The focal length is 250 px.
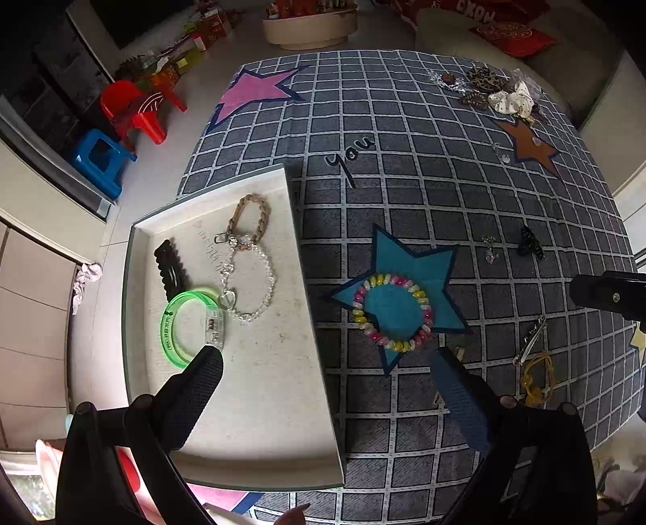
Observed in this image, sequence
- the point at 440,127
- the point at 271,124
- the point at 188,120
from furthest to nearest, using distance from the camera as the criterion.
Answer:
the point at 188,120, the point at 271,124, the point at 440,127

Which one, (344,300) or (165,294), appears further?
(165,294)

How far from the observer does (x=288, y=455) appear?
0.170m

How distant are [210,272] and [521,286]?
1.059 ft

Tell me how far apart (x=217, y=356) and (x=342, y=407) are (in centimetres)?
13.7

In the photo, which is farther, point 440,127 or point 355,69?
point 355,69

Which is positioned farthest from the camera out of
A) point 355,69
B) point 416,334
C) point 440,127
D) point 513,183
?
point 355,69

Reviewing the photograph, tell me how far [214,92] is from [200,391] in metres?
2.008

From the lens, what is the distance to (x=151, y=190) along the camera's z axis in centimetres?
111.1

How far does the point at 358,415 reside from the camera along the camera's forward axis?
18.1 cm

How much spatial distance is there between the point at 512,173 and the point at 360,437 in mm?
353

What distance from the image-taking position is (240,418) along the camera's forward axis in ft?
0.608

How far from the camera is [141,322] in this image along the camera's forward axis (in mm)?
229

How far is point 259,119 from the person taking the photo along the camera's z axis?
1.067ft

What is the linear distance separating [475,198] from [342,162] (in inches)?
6.20

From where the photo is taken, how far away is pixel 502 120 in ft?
0.927

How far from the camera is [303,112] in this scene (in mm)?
318

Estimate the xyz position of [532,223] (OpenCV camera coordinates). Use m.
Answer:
(0.249, -0.051, 0.218)

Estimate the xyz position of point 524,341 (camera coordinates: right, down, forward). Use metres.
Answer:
(0.198, 0.074, 0.177)

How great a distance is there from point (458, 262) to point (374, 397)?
146 mm

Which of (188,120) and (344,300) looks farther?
(188,120)

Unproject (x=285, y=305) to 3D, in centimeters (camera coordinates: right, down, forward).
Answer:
(-3.3, 3.7, 21.8)

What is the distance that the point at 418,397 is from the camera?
7.05 inches
